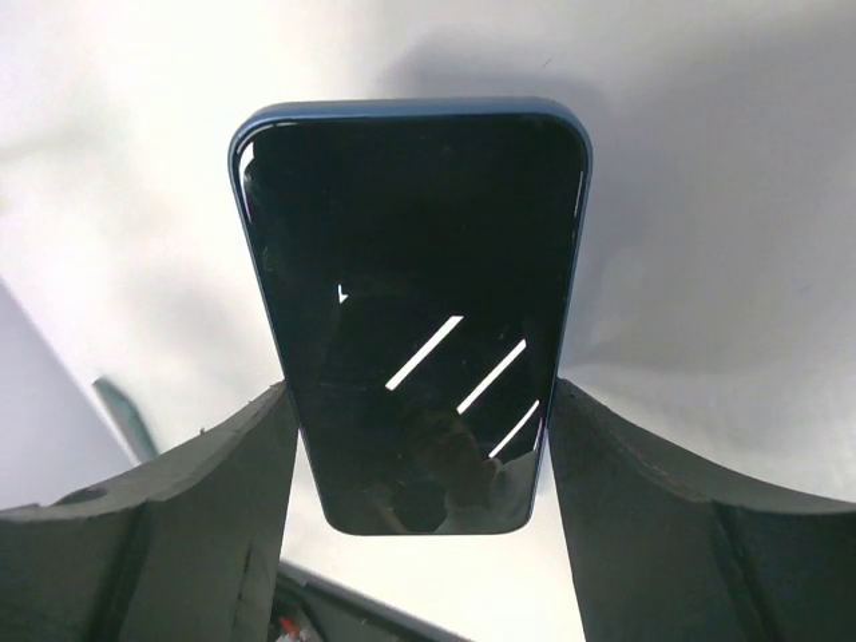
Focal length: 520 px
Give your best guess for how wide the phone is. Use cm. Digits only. 6.7
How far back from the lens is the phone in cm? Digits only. 10.4
